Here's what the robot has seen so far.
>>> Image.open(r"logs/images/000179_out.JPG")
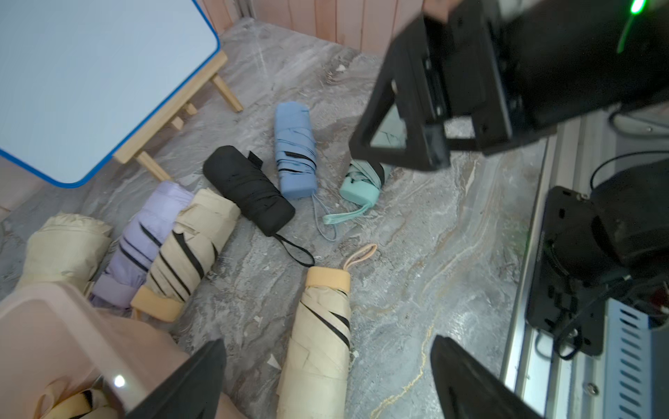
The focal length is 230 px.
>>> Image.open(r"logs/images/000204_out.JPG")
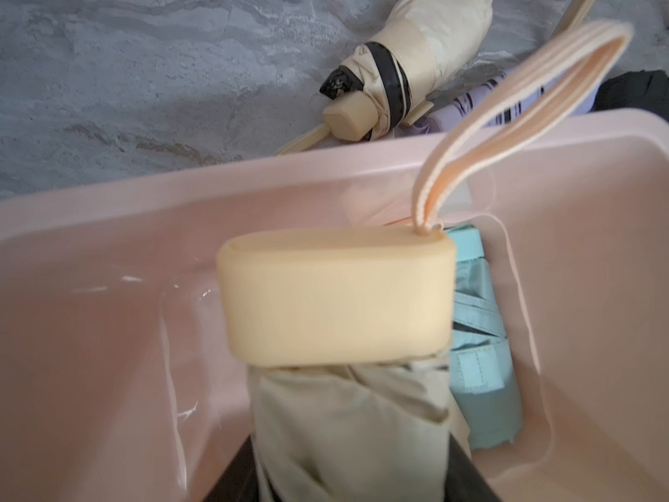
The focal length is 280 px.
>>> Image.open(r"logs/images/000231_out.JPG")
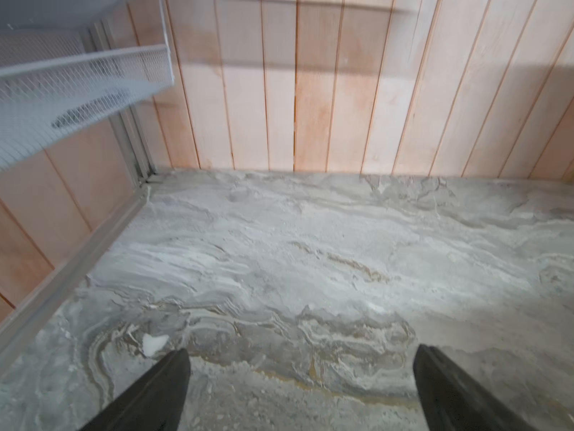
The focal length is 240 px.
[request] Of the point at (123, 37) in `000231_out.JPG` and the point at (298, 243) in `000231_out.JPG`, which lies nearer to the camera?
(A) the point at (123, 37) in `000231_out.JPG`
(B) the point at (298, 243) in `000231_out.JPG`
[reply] B
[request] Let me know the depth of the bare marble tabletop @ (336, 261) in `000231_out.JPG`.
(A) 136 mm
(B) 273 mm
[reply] B
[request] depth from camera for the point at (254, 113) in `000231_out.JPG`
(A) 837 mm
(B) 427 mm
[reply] B
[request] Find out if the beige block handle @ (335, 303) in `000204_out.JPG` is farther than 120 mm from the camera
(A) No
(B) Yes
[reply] A
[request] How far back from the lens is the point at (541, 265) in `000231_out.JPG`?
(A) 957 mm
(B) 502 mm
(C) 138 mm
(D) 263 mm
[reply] D
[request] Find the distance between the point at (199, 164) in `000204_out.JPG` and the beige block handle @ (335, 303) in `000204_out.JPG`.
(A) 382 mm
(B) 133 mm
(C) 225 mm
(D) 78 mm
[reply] C
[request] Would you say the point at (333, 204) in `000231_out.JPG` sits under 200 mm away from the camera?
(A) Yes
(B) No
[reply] B
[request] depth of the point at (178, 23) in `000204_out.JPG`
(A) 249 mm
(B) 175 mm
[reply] A
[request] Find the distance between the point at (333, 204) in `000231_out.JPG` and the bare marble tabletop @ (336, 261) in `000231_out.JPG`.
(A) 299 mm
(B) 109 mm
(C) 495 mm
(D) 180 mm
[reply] B
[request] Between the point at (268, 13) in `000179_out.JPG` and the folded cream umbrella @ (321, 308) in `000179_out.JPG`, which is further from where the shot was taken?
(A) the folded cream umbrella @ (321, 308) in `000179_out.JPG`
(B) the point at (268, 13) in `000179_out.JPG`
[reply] B
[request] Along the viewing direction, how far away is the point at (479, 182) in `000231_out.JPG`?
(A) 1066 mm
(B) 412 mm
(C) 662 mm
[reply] B
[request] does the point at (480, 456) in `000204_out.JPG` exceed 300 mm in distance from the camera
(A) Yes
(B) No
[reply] B
